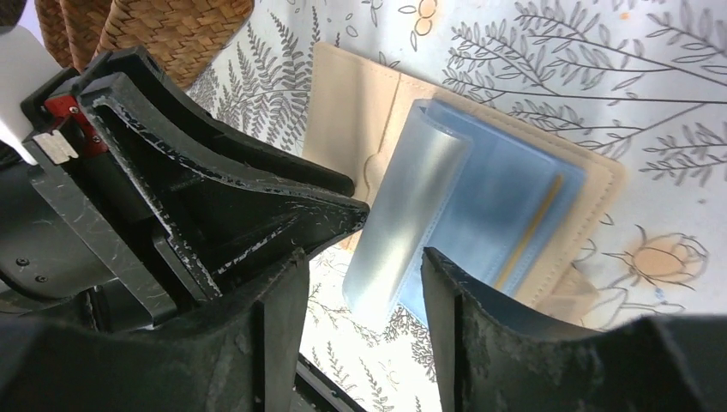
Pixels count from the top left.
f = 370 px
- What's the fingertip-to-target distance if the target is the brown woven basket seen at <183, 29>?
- ~21.7 centimetres
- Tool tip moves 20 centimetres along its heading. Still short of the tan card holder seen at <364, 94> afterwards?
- no
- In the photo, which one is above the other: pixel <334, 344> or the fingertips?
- the fingertips
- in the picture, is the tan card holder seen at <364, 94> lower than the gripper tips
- no
